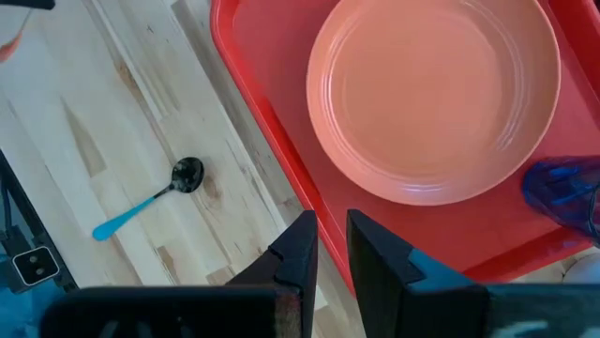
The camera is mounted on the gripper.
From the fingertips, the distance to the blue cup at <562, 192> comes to 28 cm.
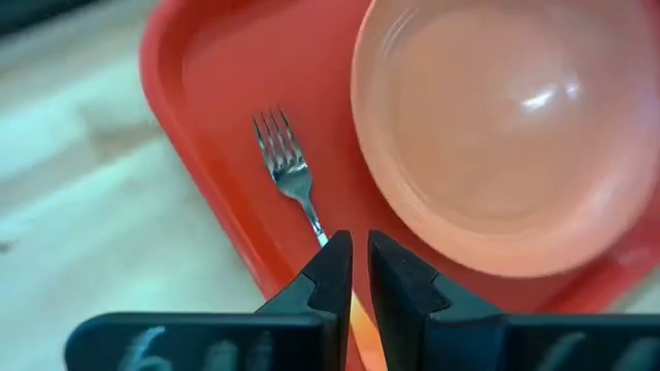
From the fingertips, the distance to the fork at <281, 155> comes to 14 cm.
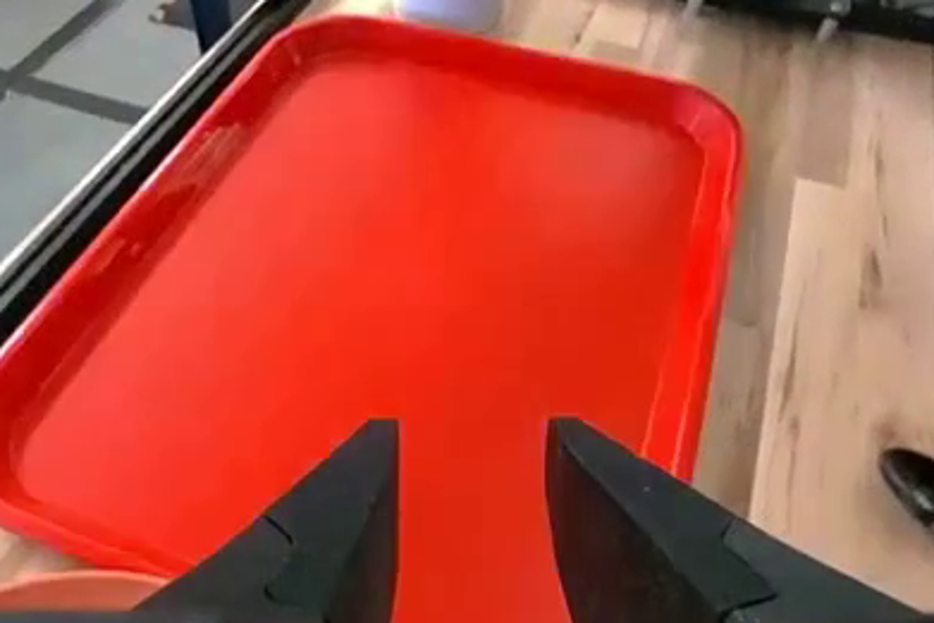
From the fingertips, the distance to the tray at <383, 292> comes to 36 cm.
